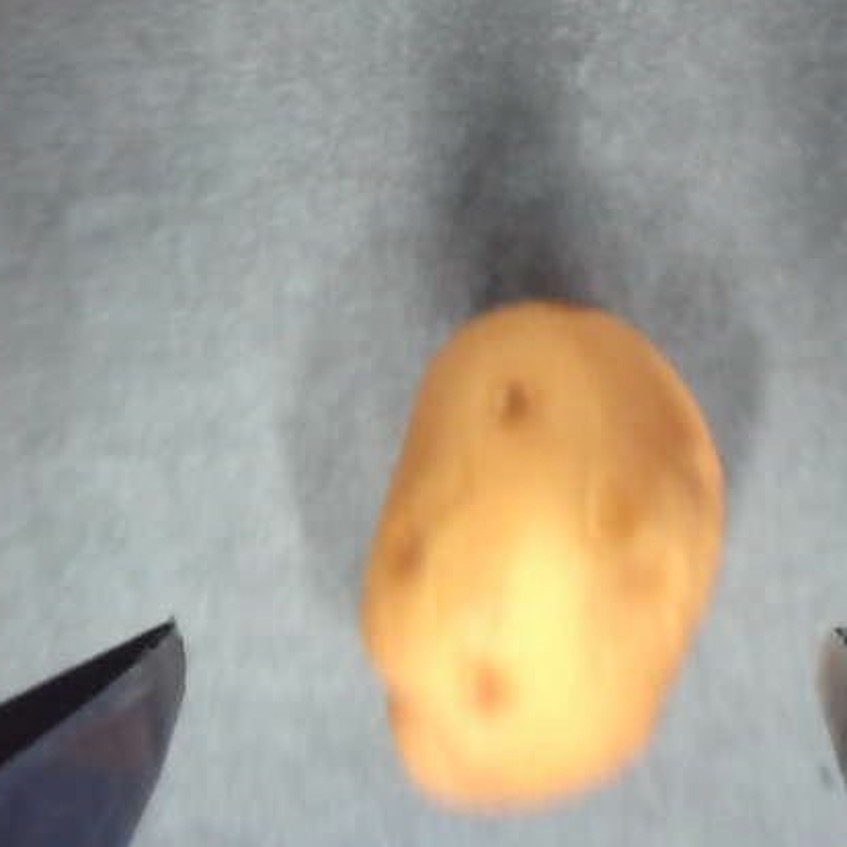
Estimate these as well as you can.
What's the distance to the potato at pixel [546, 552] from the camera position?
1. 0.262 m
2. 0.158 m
2.
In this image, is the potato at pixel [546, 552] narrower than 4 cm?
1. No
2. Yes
1.
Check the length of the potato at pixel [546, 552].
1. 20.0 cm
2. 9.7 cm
2.
